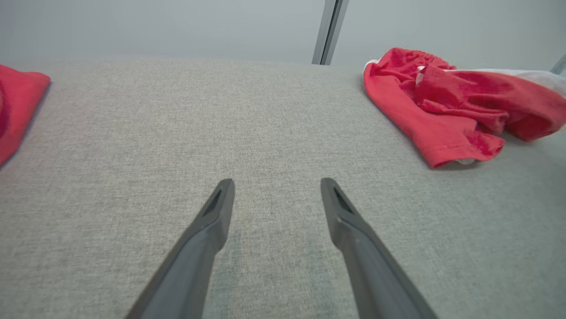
[request] How far apart, point to point, are the spot at 298,214 and the spot at 273,263 in centimeters? Return JSON.
[reply] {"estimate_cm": 3.7}
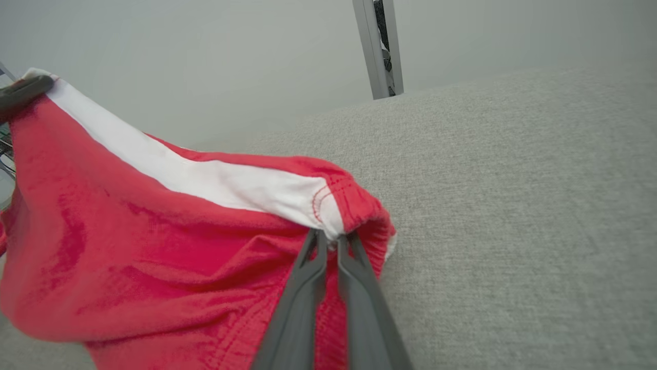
[request] How far apart, point to point, are the spot at 402,112 and the spot at 256,84 in centimeters? Return JSON.
[reply] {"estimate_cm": 46.4}
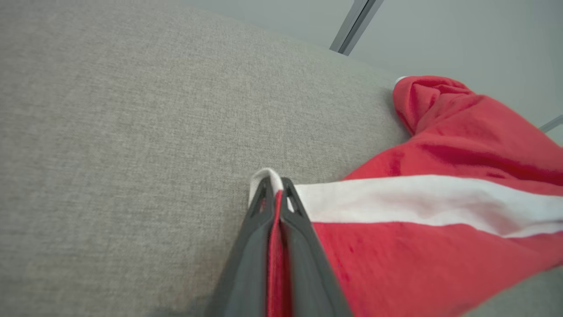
[request] How far apart, point to point, are the spot at 106,180 and the spot at 136,45 in centimeters? Return JSON.
[reply] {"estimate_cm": 11.4}
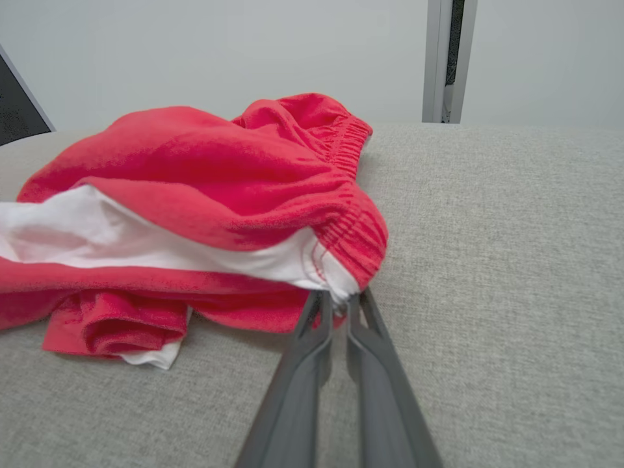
[request] How far apart, point to point, are the spot at 201,91 and the spot at 532,329 in centimeters? Return JSON.
[reply] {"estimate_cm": 74.0}
